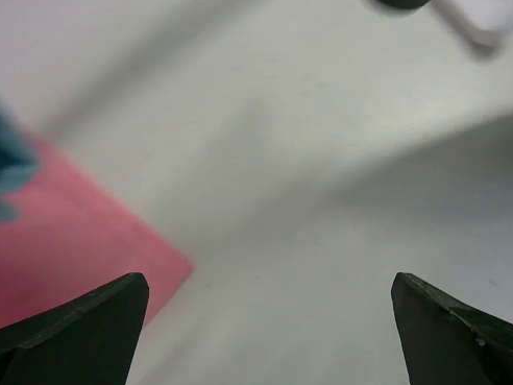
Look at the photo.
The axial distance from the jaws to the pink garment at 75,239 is 16 centimeters.
